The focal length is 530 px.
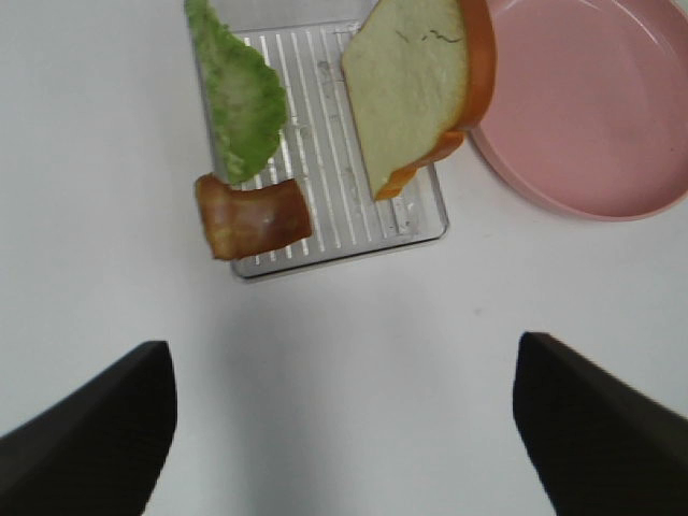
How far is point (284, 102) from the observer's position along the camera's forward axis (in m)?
0.37

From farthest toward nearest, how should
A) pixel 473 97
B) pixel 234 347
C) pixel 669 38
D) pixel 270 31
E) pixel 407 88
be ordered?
pixel 669 38, pixel 270 31, pixel 234 347, pixel 407 88, pixel 473 97

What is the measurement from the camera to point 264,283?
13.50 inches

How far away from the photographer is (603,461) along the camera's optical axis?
0.09 meters

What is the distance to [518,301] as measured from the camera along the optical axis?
1.226 feet

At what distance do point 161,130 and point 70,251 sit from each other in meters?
0.10

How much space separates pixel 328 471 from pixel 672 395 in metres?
0.25

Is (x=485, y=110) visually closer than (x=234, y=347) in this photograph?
Yes

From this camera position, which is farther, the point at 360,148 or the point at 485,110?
the point at 360,148

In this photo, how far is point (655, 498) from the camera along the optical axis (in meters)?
0.07

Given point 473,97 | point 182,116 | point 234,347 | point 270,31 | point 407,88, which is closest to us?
point 473,97

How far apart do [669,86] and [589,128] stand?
8.0 centimetres

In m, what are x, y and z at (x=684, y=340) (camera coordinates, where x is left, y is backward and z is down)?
(-0.250, -0.392, 0.077)

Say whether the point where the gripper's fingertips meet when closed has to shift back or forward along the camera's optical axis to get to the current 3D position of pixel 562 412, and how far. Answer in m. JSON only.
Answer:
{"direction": "back", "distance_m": 0.022}

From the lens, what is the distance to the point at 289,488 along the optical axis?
31.8 cm

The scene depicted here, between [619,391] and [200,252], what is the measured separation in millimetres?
284

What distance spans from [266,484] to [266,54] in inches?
11.18

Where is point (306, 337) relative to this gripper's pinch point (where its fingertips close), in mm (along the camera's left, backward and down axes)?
(23, -219, 34)

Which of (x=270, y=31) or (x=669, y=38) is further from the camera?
(x=669, y=38)

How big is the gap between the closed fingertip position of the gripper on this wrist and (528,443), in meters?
0.04

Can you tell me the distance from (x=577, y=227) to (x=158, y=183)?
30.0 cm

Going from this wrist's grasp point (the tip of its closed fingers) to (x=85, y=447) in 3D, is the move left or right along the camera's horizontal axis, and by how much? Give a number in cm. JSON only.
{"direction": "left", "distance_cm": 3.9}

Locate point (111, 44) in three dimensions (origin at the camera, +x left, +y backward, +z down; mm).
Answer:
(155, -360, -128)

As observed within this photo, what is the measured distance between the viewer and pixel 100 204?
33.4cm

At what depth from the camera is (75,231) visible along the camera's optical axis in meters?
0.33

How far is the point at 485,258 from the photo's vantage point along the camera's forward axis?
37.6cm

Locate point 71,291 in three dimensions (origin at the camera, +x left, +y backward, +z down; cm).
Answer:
(16.1, -31.9, 3.4)
